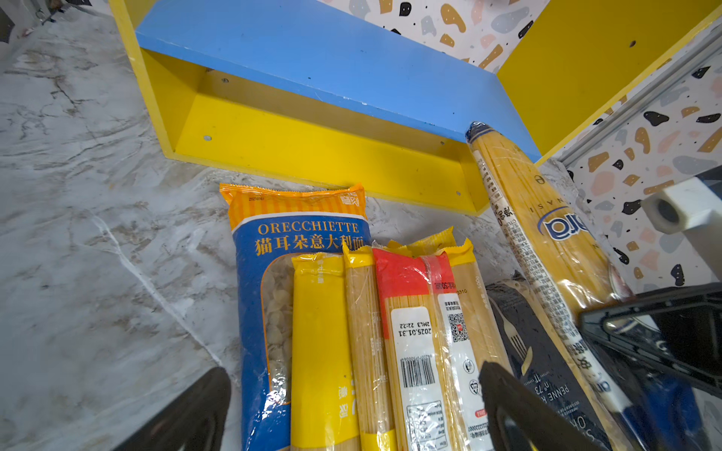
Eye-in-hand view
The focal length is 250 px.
Operator: How far off is the spot at pixel column 290, row 218 from whoever took this picture?
A) 27.9 cm
B) 7.8 cm
C) 4.1 cm
D) 14.7 cm
Robot: A)
Operator: Using depth, how far is the spot at pixel column 569, row 190 from the spot at pixel column 513, row 351?
A) 20.7 cm
B) 57.3 cm
C) 34.4 cm
D) 12.4 cm
Robot: B)
Operator: Of the spot at pixel column 543, row 143 and the spot at pixel column 436, row 298, which lies nearer to the camera?
A) the spot at pixel column 436, row 298
B) the spot at pixel column 543, row 143
Robot: A)
Operator: distance from the spot at pixel column 100, row 182 to the spot at pixel column 543, row 143?
A) 223.8 cm
B) 142.0 cm
C) 90.0 cm
D) 57.1 cm
Robot: D)
Operator: In terms of distance from the camera, by what margin does the spot at pixel column 507, row 100 exceed the spot at pixel column 513, row 351?
A) 2.7 cm
B) 11.9 cm
C) 4.4 cm
D) 7.3 cm
Robot: B)
Operator: Between the spot at pixel column 569, row 190 and the spot at pixel column 100, row 182, which is further from where the shot was taken?
A) the spot at pixel column 100, row 182
B) the spot at pixel column 569, row 190
Robot: B)
Operator: What distance is there between the spot at pixel column 507, row 100 and the spot at pixel column 290, row 218?
A) 76.4 cm
B) 40.3 cm
Robot: B)
